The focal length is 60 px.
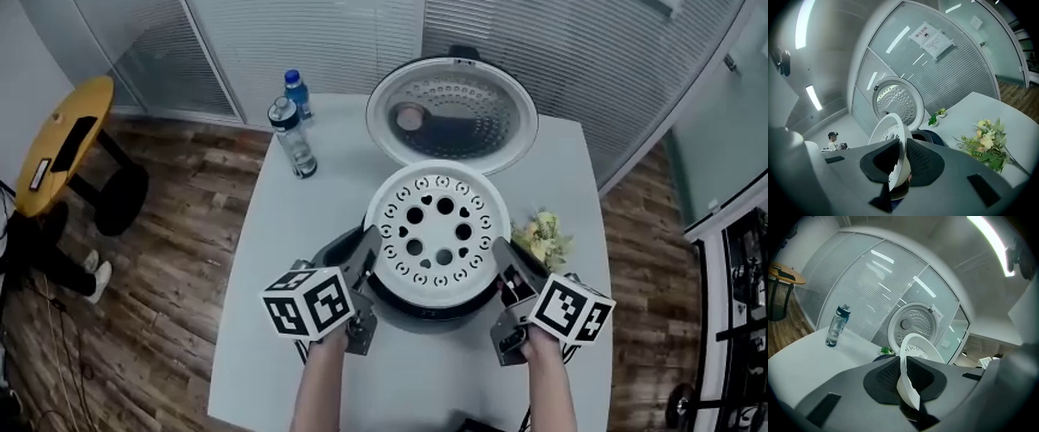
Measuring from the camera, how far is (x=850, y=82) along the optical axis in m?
1.45

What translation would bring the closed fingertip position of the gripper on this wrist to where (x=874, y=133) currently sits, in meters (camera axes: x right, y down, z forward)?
(-0.094, 0.041, 0.099)

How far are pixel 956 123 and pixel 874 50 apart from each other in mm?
1365

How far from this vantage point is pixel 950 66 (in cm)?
51.9

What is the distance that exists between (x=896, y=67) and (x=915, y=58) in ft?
0.93

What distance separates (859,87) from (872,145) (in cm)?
174.5

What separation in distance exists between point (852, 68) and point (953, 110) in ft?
6.61

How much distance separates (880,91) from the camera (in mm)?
277

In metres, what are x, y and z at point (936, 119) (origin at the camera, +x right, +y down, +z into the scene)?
(0.282, 0.102, 0.509)

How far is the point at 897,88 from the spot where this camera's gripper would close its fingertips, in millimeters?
179

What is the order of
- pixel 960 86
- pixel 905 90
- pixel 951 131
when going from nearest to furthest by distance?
1. pixel 905 90
2. pixel 951 131
3. pixel 960 86

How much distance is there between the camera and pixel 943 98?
73.3 centimetres

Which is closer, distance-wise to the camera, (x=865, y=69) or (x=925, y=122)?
(x=925, y=122)

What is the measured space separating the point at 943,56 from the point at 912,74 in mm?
430

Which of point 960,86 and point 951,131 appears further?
point 960,86

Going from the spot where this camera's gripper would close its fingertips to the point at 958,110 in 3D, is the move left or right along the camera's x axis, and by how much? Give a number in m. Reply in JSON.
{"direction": "right", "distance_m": 0.474}

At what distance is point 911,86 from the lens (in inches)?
8.50

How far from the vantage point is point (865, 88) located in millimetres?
1292

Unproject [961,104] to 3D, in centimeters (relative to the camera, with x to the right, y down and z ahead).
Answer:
(52.3, -2.3, 45.8)

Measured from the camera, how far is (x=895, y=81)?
0.740ft

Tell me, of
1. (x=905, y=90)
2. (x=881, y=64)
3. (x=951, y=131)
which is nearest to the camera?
(x=905, y=90)

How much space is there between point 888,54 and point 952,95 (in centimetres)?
101.3

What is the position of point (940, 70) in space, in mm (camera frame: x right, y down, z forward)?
(419, -419, 604)

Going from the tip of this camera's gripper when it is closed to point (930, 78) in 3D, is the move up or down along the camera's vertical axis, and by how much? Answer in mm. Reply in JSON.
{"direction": "up", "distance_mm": 398}

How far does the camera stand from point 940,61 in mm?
554

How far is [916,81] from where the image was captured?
30.64 inches

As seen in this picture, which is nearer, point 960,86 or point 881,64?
point 960,86
